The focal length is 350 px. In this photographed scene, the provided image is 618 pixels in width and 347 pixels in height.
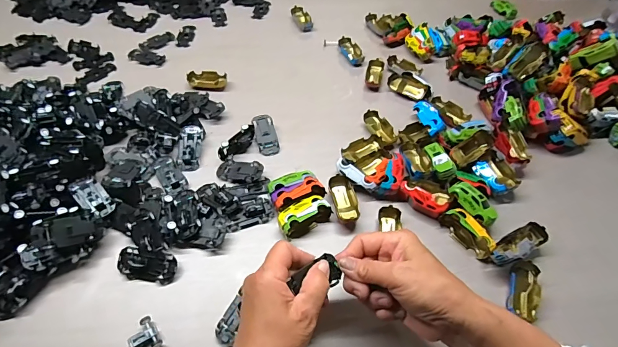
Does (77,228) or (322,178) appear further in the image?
(322,178)

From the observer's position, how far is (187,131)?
505 millimetres

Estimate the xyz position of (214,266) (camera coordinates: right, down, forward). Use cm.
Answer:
(-11.0, 10.9, 41.3)

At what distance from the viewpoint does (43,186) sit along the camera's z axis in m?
0.408

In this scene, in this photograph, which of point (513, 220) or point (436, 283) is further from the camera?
point (513, 220)

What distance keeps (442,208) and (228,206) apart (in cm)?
26.5

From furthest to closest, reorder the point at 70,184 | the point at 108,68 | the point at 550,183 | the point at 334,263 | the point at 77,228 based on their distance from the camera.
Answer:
1. the point at 108,68
2. the point at 550,183
3. the point at 70,184
4. the point at 77,228
5. the point at 334,263

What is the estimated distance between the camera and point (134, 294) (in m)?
0.387

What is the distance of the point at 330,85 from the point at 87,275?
0.443 metres

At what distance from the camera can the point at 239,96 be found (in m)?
0.584

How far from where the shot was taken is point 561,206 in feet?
1.504

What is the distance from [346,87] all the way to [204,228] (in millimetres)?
336

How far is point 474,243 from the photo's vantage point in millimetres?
431

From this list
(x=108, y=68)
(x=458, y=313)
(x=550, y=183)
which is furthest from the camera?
(x=108, y=68)

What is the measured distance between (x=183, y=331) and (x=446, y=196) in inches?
13.64

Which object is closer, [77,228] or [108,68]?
[77,228]

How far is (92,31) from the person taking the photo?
0.667 meters

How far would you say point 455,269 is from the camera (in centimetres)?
42.5

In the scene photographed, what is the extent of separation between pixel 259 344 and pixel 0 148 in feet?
1.344

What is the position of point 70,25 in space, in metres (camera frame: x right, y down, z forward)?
(-0.461, -0.287, 0.685)

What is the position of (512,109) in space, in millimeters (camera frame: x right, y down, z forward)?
(297, -94, 518)

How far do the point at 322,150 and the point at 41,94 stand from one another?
1.370ft

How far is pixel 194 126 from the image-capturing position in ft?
1.682
